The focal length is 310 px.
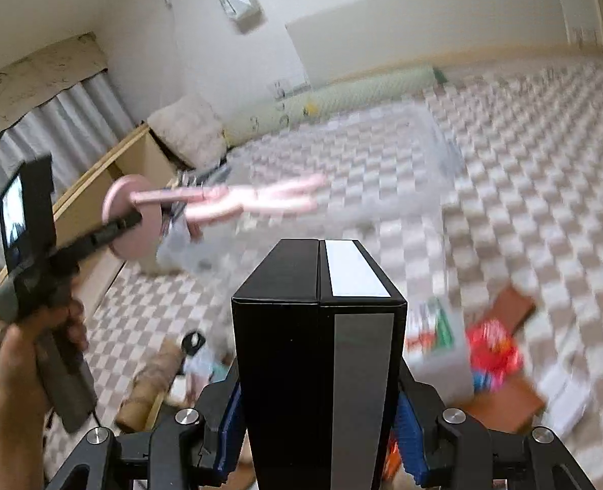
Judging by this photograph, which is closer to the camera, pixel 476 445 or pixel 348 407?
pixel 476 445

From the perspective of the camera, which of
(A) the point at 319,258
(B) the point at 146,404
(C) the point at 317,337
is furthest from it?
(B) the point at 146,404

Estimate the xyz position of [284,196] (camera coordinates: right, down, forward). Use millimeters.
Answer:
(-15, -44, 280)

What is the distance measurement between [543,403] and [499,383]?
0.057 metres

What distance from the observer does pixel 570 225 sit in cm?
35.6

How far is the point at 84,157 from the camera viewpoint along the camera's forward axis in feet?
3.449

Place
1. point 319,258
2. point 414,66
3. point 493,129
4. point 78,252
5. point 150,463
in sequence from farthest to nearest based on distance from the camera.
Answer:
point 414,66
point 493,129
point 78,252
point 319,258
point 150,463

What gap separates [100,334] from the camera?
0.647m

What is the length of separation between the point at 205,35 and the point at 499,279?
4.421 feet

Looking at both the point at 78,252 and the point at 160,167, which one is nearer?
the point at 78,252

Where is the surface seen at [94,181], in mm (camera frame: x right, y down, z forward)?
(-825, -271, 1039)

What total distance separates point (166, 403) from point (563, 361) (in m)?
0.493

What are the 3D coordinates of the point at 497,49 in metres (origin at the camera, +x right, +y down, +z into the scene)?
(0.750, -0.808, 0.888)

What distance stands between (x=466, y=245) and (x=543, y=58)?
109.5cm

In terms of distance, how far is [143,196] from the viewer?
0.974ft

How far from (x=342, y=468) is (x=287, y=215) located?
0.713 ft

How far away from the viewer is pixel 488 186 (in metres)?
0.507

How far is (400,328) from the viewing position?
0.080 m

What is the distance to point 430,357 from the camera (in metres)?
0.220

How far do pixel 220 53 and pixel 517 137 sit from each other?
1.141 meters

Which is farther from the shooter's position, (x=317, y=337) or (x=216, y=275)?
(x=216, y=275)

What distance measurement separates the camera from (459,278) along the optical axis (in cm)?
39.7

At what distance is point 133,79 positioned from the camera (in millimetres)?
1206
